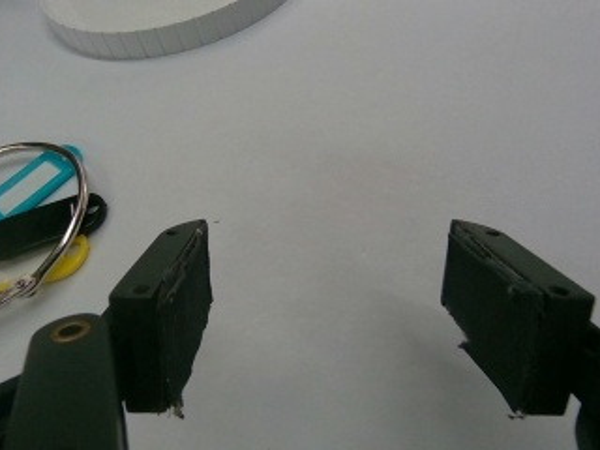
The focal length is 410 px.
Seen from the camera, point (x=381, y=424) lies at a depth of 111 mm.
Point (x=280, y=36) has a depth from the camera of 211 mm.
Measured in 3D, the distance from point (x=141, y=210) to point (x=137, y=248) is 17 mm.
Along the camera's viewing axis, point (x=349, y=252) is 140 mm out.
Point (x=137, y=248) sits 152 mm from the camera.
